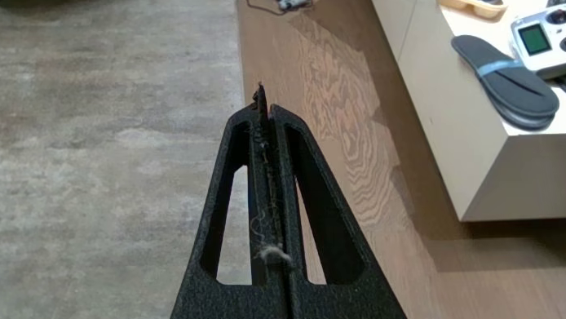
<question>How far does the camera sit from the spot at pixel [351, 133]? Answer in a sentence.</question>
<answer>From where the picture was taken, the spot at pixel [351, 133] is about 1.6 metres away.</answer>
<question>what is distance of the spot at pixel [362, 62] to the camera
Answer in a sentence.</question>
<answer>The picture puts the spot at pixel [362, 62] at a depth of 1.8 metres.</answer>
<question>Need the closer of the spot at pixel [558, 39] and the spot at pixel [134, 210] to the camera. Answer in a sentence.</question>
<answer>Between the spot at pixel [558, 39] and the spot at pixel [134, 210], the one more in the foreground is the spot at pixel [558, 39].</answer>
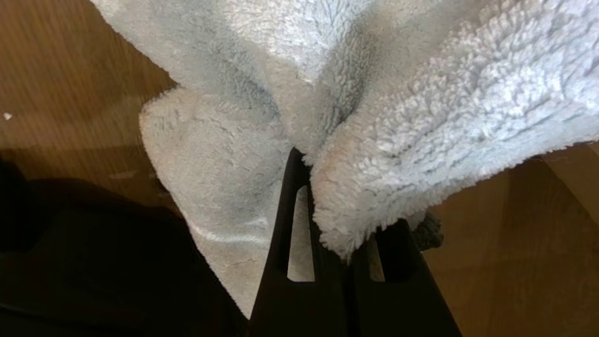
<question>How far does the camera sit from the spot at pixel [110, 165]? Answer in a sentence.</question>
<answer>From where the picture was taken, the spot at pixel [110, 165] is about 0.5 metres away.</answer>
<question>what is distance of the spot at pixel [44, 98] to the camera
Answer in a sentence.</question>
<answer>The picture puts the spot at pixel [44, 98] at a depth of 0.4 metres.</answer>
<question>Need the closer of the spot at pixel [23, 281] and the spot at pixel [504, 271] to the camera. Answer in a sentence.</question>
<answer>Between the spot at pixel [23, 281] and the spot at pixel [504, 271], the one more in the foreground is the spot at pixel [23, 281].</answer>
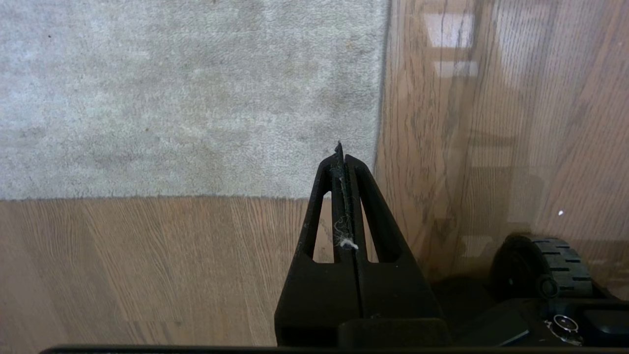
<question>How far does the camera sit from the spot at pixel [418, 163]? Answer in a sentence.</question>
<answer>From where the picture was taken, the spot at pixel [418, 163] is about 0.5 metres away.</answer>
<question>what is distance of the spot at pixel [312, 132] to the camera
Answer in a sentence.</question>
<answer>The picture puts the spot at pixel [312, 132] at a depth of 0.4 metres.</answer>
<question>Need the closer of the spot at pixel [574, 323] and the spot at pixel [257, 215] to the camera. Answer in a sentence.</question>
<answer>Between the spot at pixel [574, 323] and the spot at pixel [257, 215], the one more in the foreground is the spot at pixel [574, 323].</answer>
